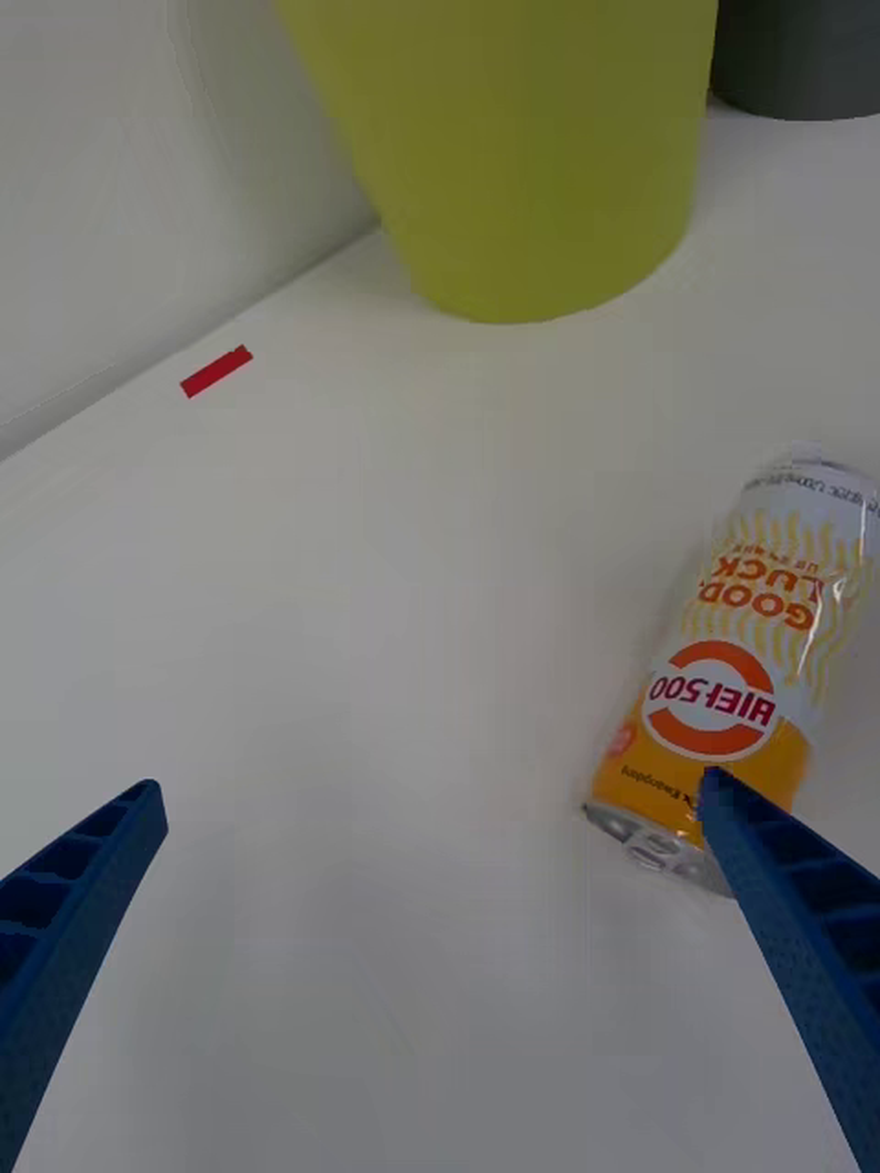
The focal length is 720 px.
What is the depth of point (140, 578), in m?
0.359
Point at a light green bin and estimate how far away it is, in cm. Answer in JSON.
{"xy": [512, 147], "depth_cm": 28.4}
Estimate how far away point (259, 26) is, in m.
0.353
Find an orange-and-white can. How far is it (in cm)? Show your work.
Location: (745, 688)
Endpoints: (670, 628), (819, 702)
Size in pixels = sqrt((819 - 670)^2 + (702 - 628)^2) = 166 px
Actual size ≈ 4.7 cm
Depth = focal length * actual size / size in pixels = 720 * 4.7 / 166 = 20.4 cm
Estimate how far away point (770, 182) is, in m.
0.374
